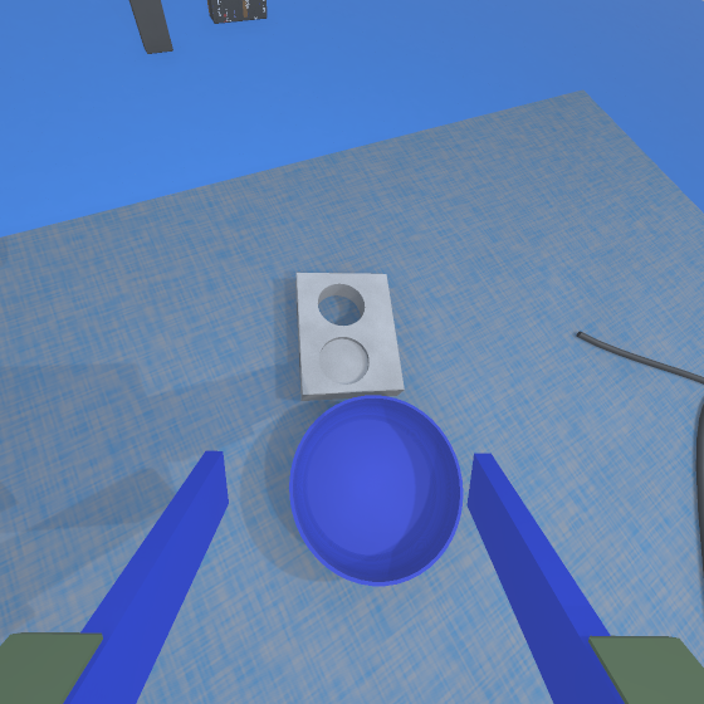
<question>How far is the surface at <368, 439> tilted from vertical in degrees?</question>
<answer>Roughly 90°</answer>
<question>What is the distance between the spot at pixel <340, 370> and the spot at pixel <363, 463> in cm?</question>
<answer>Roughly 6 centimetres</answer>
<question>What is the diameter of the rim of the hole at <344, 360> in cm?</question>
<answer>Roughly 3 centimetres</answer>
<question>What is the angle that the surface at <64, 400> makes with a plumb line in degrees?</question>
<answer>Roughly 90°</answer>
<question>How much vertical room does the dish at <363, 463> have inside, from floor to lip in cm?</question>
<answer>Roughly 2 centimetres</answer>
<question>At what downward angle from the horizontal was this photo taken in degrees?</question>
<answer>Roughly 66°</answer>
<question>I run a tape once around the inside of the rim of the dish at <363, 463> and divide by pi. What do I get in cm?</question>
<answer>Roughly 10 centimetres</answer>
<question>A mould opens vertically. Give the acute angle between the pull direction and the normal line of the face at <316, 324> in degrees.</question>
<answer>Roughly 0°</answer>
